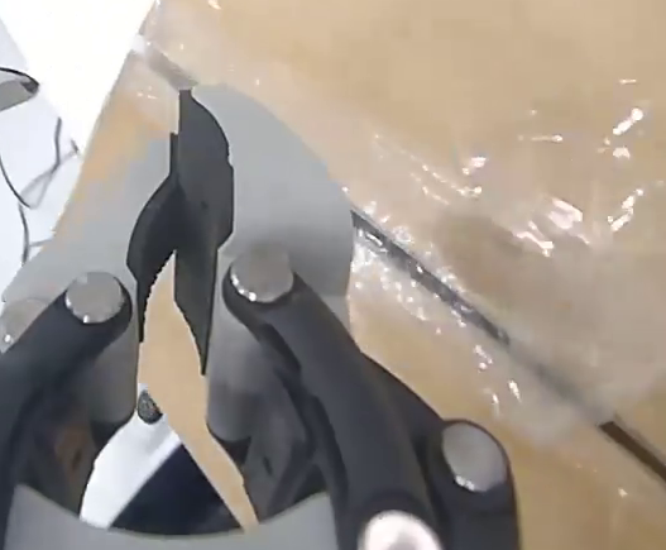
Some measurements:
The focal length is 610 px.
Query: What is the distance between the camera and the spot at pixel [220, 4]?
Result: 8.4 in
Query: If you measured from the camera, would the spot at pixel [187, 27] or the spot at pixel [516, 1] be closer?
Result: the spot at pixel [516, 1]
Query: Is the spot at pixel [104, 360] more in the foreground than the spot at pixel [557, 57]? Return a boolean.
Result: true
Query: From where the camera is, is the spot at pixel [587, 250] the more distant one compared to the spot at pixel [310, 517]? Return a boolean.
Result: true
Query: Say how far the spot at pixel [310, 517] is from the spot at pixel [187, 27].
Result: 7.9 in
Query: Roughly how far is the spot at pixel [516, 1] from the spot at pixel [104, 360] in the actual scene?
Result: 5.9 in
